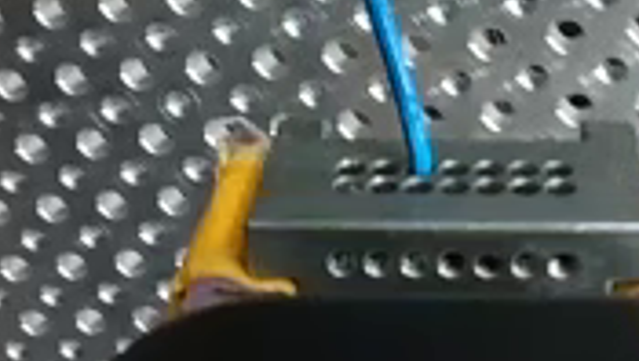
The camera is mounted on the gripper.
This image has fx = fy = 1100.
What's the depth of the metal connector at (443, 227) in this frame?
111 mm

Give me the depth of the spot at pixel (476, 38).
276 mm

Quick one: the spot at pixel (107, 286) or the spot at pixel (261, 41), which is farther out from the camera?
The spot at pixel (107, 286)

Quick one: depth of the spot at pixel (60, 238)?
346 mm

